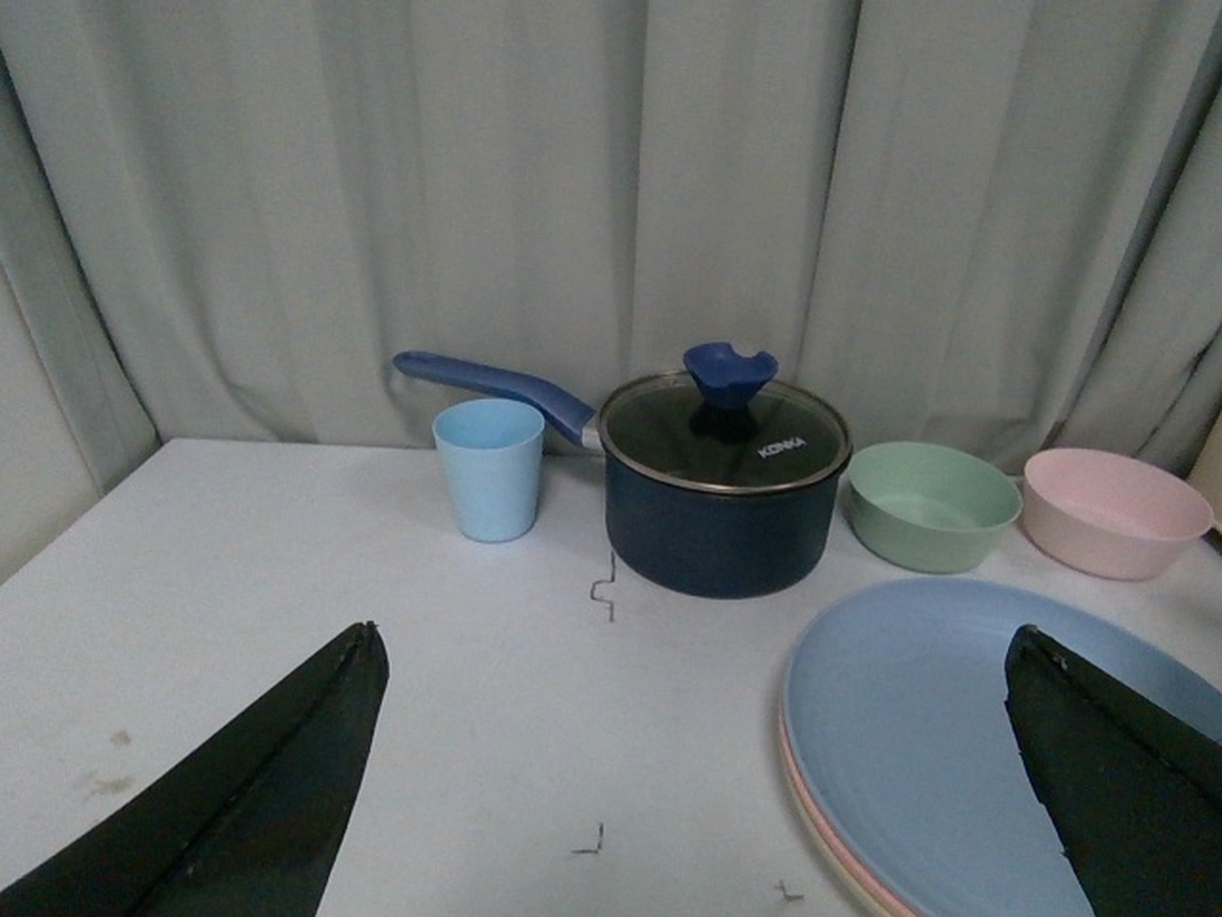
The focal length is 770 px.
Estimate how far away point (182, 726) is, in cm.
40.9
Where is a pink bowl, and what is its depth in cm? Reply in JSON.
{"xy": [1117, 533], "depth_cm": 50.3}
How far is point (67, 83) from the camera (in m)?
0.479
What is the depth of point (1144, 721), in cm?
8.0
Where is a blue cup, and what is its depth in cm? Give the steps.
Location: (503, 497)
Edge pixels: (488, 400), (488, 541)
Size in pixels = 541 - 400 = 141 px
Physical size ~ 10.2 cm
Depth = focal length * physical size / size in pixels = 770 * 10.2 / 141 = 55.7 cm
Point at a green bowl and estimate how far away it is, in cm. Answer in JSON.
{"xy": [930, 507], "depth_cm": 59.0}
